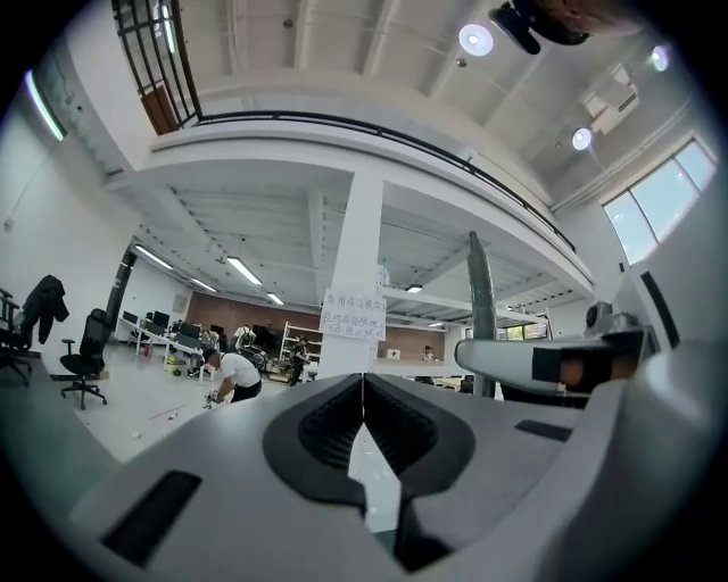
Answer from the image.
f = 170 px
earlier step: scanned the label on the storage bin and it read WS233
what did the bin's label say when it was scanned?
WS233
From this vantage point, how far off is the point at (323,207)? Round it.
1.7 meters
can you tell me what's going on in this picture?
a fisheye view past a gripper's jaws shows a big open room with desks, a white pillar with handwriting on it, and a person in a white shirt bending over.
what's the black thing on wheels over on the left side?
an office chair
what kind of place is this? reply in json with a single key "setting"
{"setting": "large indoor workspace with a mezzanine"}
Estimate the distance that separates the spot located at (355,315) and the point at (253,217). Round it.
2.1 meters
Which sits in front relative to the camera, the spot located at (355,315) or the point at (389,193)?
the spot located at (355,315)
